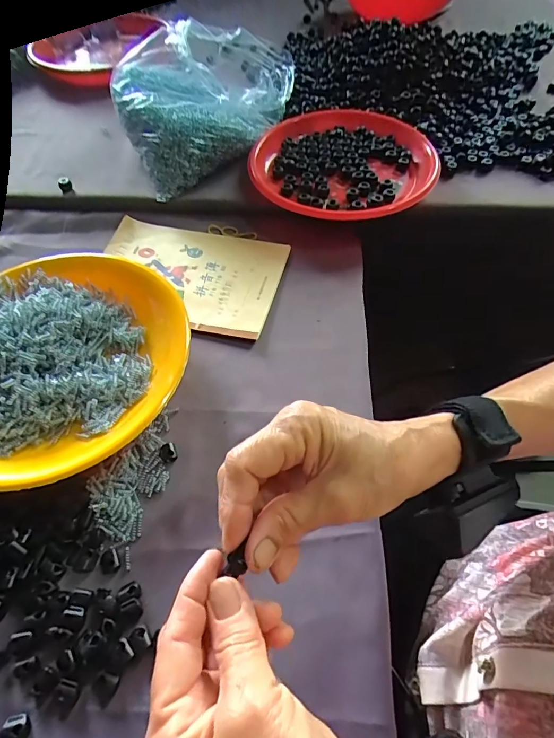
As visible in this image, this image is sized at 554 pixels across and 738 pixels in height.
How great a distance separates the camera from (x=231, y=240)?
19.70 inches

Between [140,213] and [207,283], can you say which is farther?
[140,213]

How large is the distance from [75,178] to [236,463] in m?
0.52

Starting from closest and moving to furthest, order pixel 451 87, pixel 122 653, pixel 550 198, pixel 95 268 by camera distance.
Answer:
pixel 122 653 → pixel 95 268 → pixel 550 198 → pixel 451 87

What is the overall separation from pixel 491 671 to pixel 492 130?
64.3 cm

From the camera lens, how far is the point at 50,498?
13.09 inches

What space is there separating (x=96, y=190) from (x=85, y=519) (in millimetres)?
425

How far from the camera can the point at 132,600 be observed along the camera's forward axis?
0.28 meters

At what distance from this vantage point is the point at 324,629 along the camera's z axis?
0.28 m

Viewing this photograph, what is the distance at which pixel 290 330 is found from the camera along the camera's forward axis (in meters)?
0.43

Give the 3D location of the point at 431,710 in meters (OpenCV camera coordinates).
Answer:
(0.099, 0.220, 0.268)

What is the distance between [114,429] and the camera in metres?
0.35

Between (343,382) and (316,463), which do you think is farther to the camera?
(343,382)

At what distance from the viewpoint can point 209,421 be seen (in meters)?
0.37

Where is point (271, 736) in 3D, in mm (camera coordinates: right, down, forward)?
(-2, 126, 143)

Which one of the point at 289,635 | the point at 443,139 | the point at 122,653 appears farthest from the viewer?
the point at 443,139

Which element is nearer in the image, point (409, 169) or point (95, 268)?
point (95, 268)

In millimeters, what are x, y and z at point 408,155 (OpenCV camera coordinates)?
(169, -275, 536)

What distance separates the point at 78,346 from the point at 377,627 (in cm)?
33.8

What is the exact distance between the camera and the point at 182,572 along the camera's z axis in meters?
0.30

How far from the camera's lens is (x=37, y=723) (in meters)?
0.26

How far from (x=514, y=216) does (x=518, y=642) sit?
479 millimetres

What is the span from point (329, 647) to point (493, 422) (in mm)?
179
